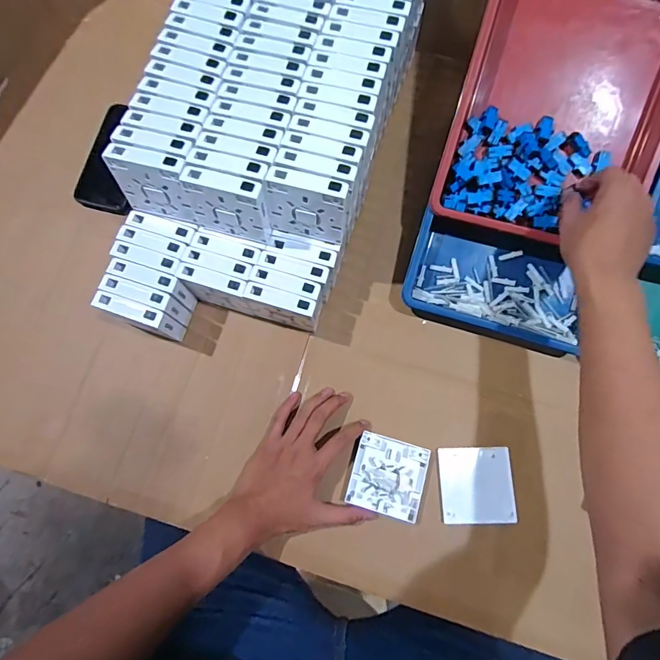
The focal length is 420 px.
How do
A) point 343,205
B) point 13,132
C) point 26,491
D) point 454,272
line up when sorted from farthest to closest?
point 26,491 → point 13,132 → point 454,272 → point 343,205

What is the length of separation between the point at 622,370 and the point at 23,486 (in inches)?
58.28

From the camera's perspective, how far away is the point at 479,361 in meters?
0.549

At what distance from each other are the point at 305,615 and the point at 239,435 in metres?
0.220

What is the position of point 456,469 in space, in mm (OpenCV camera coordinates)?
(154, 169, 517)

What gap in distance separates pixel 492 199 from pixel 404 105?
0.232m

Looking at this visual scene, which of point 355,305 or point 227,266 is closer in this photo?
point 227,266

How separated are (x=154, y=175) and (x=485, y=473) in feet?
1.685

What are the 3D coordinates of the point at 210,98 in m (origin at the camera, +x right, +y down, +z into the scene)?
(-0.131, -0.253, 0.453)

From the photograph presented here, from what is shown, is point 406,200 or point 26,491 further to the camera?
point 26,491

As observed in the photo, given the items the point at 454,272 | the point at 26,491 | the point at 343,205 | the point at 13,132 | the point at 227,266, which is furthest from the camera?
the point at 26,491

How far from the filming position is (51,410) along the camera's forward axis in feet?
1.758

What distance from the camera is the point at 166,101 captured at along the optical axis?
453 mm

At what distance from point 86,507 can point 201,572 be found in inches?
38.65

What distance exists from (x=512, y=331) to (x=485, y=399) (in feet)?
0.305

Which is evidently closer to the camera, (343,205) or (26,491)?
(343,205)

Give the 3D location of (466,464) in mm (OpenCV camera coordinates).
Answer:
(166, 163, 515)

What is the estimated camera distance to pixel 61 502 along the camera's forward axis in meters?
1.186

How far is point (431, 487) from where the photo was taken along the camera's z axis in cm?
52.4

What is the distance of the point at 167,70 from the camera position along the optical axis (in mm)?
461

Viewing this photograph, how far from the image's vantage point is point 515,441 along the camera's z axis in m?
0.530

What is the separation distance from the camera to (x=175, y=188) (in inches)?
18.15

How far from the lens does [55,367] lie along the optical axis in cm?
54.3
